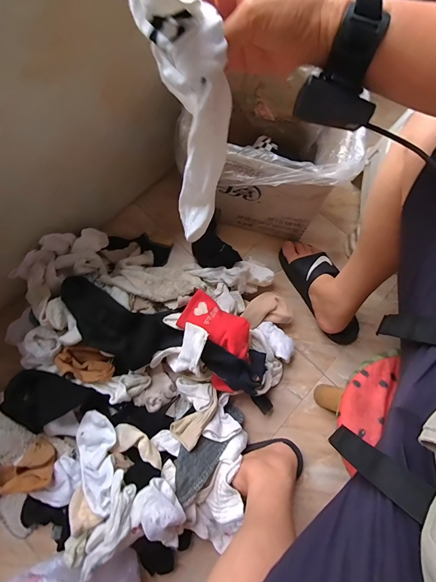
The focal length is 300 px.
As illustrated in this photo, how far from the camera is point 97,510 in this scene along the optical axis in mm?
474

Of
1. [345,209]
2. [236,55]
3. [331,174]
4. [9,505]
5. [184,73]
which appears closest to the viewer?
[184,73]

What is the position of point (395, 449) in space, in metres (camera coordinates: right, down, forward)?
(0.182, 0.163, 0.312)

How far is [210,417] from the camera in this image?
0.54 meters

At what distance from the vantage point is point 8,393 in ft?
1.70

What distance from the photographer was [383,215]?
41.1 centimetres

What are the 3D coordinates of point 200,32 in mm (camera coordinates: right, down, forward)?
(-13, -199, 234)

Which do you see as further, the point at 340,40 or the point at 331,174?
the point at 331,174

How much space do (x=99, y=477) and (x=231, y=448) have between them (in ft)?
0.72

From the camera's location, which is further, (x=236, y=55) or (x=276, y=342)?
(x=276, y=342)

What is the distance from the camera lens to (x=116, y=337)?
0.50 m

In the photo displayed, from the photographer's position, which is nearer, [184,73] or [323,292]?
[184,73]

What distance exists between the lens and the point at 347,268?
21.01 inches

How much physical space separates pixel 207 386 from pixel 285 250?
346mm

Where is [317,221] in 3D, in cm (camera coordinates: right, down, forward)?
(24.4, -17.2, 74.9)

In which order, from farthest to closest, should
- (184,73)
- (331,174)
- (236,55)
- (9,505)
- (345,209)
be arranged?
(345,209), (9,505), (331,174), (236,55), (184,73)

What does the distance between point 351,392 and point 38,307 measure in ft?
1.80

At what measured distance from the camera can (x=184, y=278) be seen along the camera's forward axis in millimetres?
613

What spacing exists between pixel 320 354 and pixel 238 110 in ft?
1.87

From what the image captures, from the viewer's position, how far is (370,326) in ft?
2.17

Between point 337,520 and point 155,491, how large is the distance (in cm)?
25.8

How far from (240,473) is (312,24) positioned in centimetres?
59.4

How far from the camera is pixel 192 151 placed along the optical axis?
1.013 feet
